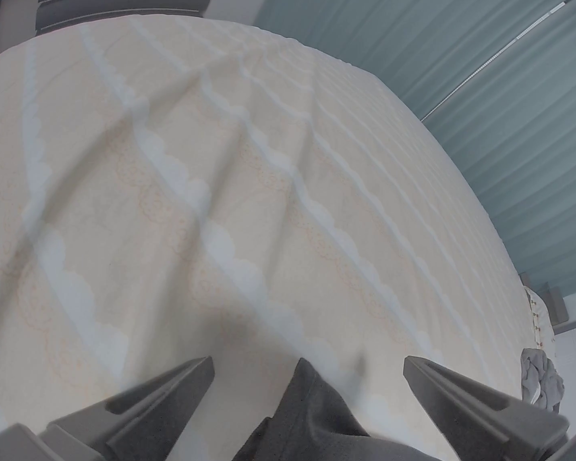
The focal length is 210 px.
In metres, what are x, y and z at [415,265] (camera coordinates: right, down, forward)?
(0.130, 0.033, 0.188)

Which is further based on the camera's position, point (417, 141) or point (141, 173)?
point (417, 141)

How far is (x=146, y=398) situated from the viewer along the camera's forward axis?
0.05 meters

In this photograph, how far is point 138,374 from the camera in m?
0.06

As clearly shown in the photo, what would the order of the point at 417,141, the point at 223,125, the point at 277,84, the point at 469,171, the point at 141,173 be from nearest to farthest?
the point at 141,173
the point at 223,125
the point at 277,84
the point at 417,141
the point at 469,171

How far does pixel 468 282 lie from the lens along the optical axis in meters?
0.25

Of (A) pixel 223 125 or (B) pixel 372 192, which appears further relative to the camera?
(B) pixel 372 192

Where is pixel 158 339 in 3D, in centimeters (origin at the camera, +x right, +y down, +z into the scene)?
(-5.7, 4.4, 7.4)

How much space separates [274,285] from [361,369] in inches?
3.03

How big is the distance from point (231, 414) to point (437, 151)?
937 millimetres

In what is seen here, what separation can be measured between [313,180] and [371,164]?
0.391 ft

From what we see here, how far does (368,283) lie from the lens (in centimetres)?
14.6

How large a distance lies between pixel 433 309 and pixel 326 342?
0.460 feet

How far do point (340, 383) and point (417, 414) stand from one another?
0.289 feet

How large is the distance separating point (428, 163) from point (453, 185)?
0.496 ft

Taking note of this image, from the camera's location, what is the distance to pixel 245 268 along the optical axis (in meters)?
0.11

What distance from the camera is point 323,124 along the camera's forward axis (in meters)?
0.24

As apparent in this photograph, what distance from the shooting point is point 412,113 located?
0.87 metres

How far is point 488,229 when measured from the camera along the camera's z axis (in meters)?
0.61

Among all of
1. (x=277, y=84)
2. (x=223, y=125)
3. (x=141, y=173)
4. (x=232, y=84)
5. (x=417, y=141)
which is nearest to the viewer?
(x=141, y=173)

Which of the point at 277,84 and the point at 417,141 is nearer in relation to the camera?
the point at 277,84

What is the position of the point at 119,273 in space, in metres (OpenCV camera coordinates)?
(-0.077, 0.017, 0.080)

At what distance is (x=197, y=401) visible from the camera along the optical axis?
0.07 metres
